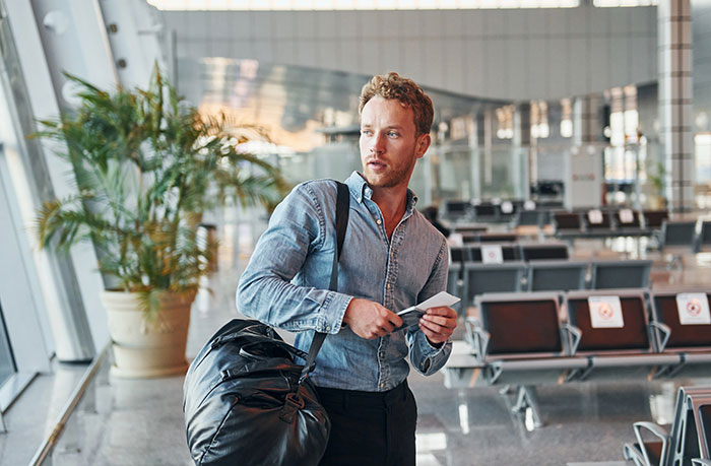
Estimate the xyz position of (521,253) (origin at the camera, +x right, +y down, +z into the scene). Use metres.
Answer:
(1.93, 0.24, 9.41)

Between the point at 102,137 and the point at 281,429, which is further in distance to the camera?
the point at 102,137

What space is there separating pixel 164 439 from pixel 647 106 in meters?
36.9

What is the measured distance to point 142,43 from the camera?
12.9m

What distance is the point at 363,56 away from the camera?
30.8 metres

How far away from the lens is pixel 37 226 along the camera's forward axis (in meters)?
6.74

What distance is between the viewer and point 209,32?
98.9ft

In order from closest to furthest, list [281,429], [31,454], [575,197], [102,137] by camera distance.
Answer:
1. [281,429]
2. [31,454]
3. [102,137]
4. [575,197]

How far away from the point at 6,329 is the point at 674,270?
1127 cm

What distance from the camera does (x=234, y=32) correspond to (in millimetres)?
30250

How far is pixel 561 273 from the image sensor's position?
27.2 feet

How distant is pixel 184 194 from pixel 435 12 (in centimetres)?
2537

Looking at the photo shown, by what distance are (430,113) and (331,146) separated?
2761cm

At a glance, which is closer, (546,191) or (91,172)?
(91,172)

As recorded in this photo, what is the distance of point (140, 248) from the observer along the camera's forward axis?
7121mm

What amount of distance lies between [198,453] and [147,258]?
570cm

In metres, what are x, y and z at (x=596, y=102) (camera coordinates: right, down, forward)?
(10.48, -5.69, 35.16)

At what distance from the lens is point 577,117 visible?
34594 millimetres

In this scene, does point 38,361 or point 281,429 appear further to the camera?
point 38,361

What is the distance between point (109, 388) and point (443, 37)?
26288 millimetres

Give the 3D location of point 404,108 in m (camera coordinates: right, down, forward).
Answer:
(0.12, -0.31, 2.00)

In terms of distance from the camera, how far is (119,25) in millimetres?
10555

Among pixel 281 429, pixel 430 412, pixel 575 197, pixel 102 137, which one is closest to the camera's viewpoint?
pixel 281 429
